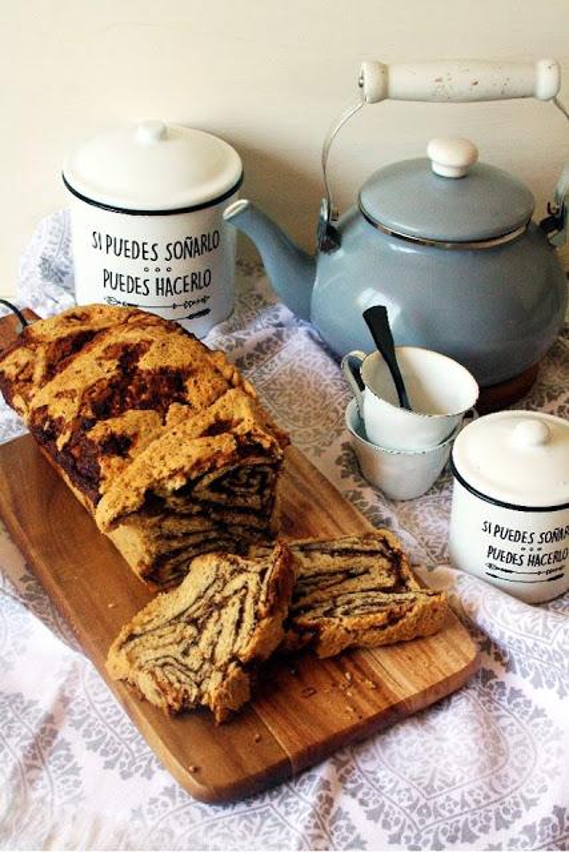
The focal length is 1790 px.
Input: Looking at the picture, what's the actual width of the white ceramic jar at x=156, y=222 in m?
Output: 0.12m.
